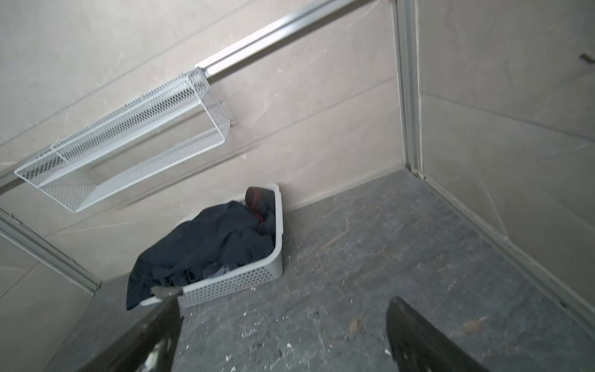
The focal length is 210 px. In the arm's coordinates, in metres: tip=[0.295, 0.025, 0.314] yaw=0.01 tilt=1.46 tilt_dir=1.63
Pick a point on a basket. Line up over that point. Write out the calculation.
Basket: pixel (245, 276)
Going straight down, the gripper lands: below the image
Error right in the image ≈ -0.185 m
Error up in the image ≈ 0.219 m
Image right, in the arm's axes = (cos(yaw), sin(yaw)) = (cos(0.01), sin(0.01)) = (1.000, 0.010)
Image up, in the arm's axes = (-sin(yaw), cos(yaw)) = (-0.010, 1.000)
Move = error right × image right + error up × image up = -0.185 × (1.000, 0.010) + 0.219 × (-0.010, 1.000) = (-0.187, 0.217) m
New position = tip + move = (0.295, 0.025) + (-0.187, 0.217) = (0.108, 0.242) m
Length of the move = √((-0.187)² + 0.217²) = 0.286 m
Already lined up (within 0.02 m)? 0.286 ≥ 0.02, so no
